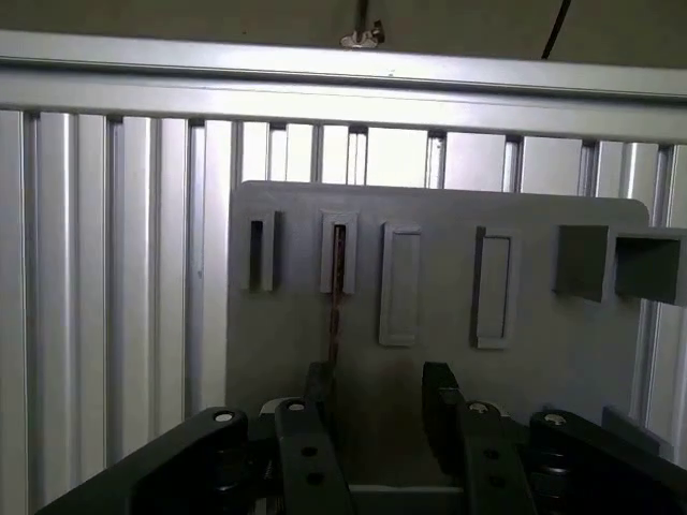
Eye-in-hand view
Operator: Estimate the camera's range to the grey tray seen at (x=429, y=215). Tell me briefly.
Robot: 20.4cm, roughly.
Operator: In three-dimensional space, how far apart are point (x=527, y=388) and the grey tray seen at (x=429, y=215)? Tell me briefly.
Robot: Estimated: 10.2cm.
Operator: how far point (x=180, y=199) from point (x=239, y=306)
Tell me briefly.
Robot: Just about 6.0cm.
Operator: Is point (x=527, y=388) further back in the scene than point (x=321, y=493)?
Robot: Yes.
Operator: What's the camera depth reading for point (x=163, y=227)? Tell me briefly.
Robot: Roughly 20.9cm from the viewpoint.
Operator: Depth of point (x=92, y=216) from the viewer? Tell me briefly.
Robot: Estimated at 20.8cm.
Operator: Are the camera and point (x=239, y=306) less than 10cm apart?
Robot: No.
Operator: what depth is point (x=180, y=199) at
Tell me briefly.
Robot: Around 20.8cm.
